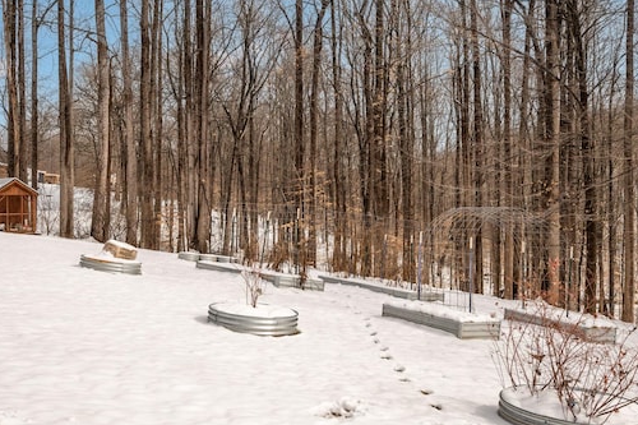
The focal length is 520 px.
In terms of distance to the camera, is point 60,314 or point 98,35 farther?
point 98,35

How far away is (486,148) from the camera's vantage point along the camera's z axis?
13749 millimetres

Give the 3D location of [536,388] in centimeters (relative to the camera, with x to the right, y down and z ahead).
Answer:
(176, 143, 430)

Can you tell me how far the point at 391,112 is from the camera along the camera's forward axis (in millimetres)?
18194

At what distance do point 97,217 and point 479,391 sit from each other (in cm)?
1332

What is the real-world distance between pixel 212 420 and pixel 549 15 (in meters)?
11.6

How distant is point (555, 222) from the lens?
10.6 metres

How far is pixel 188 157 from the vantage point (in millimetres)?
15545

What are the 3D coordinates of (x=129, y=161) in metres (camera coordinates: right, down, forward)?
(-5.21, -1.40, 14.07)

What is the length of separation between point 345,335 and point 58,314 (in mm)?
3372

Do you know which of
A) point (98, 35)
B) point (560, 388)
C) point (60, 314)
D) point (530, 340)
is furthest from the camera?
point (98, 35)

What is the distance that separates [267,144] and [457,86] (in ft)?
59.5

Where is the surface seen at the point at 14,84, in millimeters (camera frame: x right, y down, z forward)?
(-9114, -3822, 15188)

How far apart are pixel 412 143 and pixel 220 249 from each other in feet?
27.7

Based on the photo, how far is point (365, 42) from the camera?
15891mm

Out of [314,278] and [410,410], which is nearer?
[410,410]

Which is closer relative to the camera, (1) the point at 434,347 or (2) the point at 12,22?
(1) the point at 434,347

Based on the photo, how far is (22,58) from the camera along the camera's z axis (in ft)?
50.9

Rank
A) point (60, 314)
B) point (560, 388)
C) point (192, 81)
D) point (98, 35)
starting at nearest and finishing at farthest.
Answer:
point (560, 388) → point (60, 314) → point (98, 35) → point (192, 81)

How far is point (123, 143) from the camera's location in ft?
78.3

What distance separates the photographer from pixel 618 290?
22.7 meters

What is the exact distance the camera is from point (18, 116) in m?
15.2

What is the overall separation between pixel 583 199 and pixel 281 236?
22.5 feet
